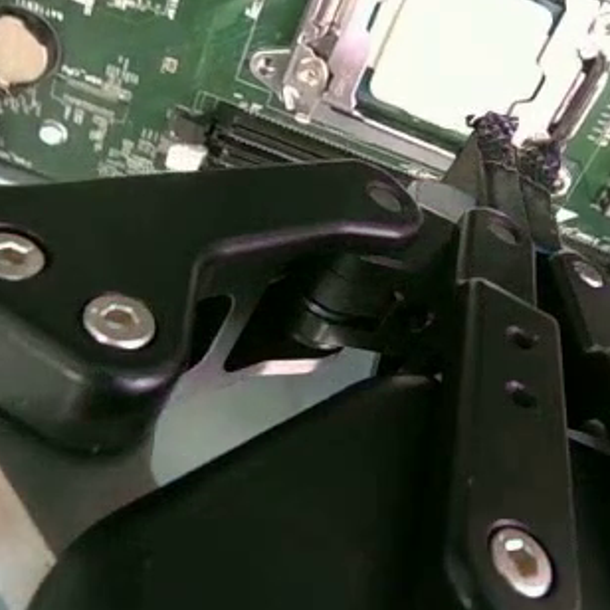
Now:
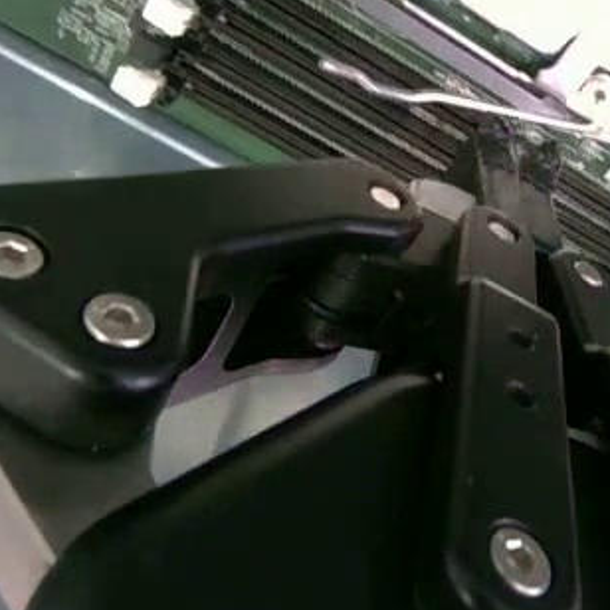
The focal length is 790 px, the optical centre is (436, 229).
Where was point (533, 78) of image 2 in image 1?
hidden
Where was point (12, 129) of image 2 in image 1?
hidden
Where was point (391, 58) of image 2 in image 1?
[362, 159]
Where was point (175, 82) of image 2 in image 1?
hidden
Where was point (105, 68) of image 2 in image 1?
hidden
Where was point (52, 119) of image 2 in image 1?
hidden
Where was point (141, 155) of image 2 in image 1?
hidden
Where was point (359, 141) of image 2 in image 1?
hidden
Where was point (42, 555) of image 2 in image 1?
on the gripper
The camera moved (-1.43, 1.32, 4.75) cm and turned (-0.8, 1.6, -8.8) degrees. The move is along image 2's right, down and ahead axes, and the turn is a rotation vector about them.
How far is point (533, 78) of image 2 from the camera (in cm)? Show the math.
Match in image 1: hidden, so can't triangulate
Depth by eye ≈ 18.7 cm
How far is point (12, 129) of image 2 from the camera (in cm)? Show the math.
Match in image 1: hidden, so can't triangulate
Depth by eye ≈ 19.5 cm
